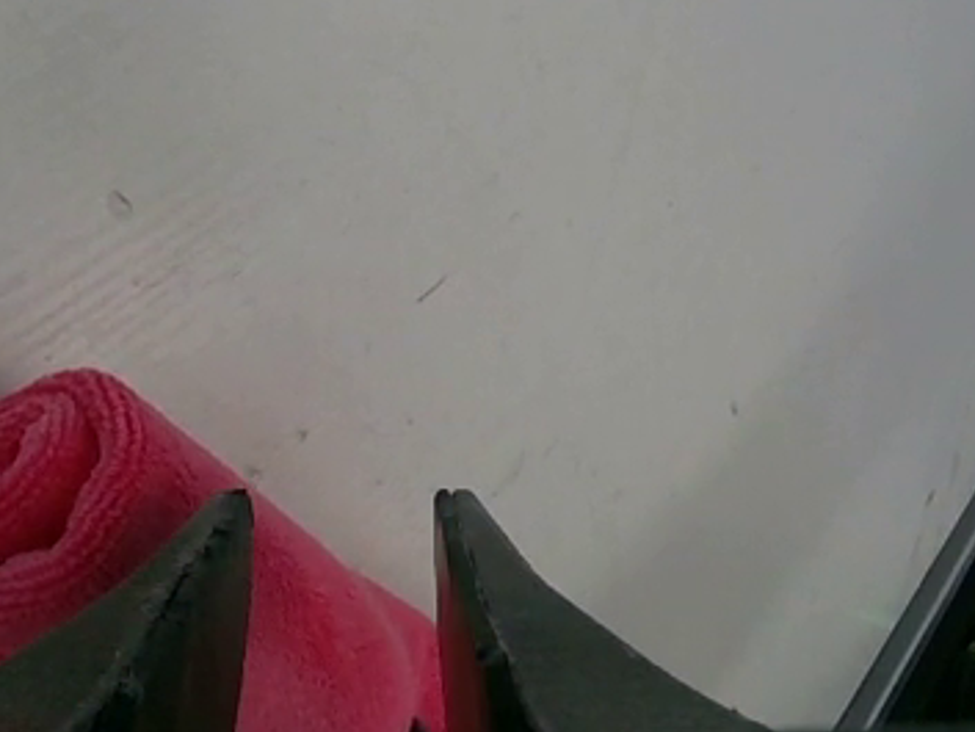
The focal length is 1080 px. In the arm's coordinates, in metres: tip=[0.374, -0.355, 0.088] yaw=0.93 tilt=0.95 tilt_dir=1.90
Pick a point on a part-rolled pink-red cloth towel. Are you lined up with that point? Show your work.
Part-rolled pink-red cloth towel: pixel (59, 490)
Going straight down, the gripper lands at: (107, 413)
Error right in the image ≈ -0.029 m
Error up in the image ≈ 0.000 m
Image right, in the arm's axes = (cos(yaw), sin(yaw)) = (cos(0.93), sin(0.93)) = (0.598, 0.802)
Image up, in the arm's axes = (-sin(yaw), cos(yaw)) = (-0.802, 0.598)
Move = error right · image right + error up · image up = -0.029 · (0.598, 0.802) + 0.000 · (-0.802, 0.598) = (-0.017, -0.023) m
New position = tip + move = (0.374, -0.355) + (-0.017, -0.023) = (0.357, -0.378) m
Distance to move = √((-0.017)² + (-0.023)²) = 0.029 m
Lined up (within 0.02 m)? 0.029 ≥ 0.02, so no
